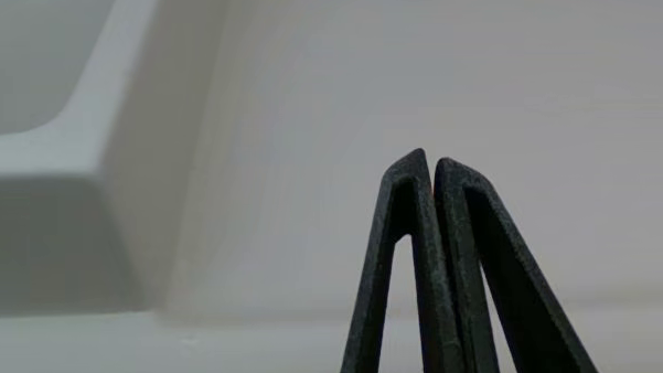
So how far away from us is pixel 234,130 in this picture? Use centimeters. 27.6
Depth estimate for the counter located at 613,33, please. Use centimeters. 31.1
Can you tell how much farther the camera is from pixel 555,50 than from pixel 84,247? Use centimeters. 11.4
